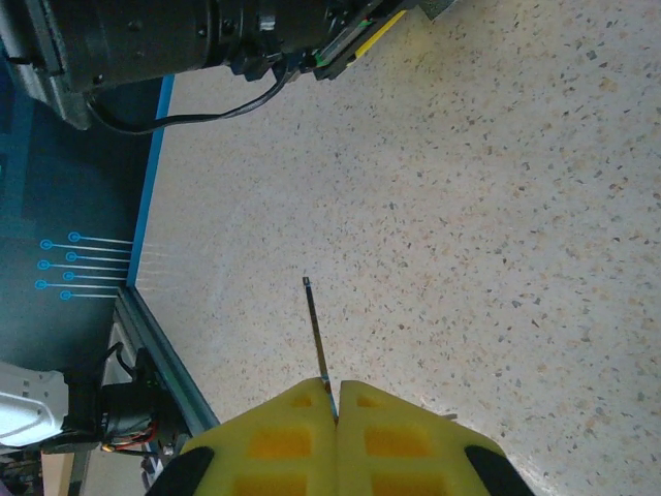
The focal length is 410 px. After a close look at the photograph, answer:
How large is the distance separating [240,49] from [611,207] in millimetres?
159

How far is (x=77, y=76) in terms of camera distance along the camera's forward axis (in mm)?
121

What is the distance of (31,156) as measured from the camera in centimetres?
64.1

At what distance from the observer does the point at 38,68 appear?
12.6 centimetres

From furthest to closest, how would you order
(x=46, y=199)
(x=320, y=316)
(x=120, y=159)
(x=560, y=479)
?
(x=120, y=159) > (x=46, y=199) > (x=320, y=316) > (x=560, y=479)

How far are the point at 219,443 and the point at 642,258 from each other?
6.51 inches

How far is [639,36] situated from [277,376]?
307mm

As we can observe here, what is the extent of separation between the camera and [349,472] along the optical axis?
5.7 cm

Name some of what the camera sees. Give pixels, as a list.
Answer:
- key (318, 341)

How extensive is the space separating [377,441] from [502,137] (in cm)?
17.6

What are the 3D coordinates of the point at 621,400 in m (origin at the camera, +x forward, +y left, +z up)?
(0.154, -0.111, -0.057)

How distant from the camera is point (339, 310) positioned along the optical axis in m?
0.283

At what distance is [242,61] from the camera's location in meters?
0.153

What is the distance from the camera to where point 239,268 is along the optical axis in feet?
1.327

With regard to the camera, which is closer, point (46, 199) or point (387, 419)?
point (387, 419)

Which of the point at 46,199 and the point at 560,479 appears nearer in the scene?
the point at 560,479

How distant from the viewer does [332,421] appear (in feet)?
0.235

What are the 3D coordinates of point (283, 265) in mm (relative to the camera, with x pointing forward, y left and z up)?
(343, 41, -11)
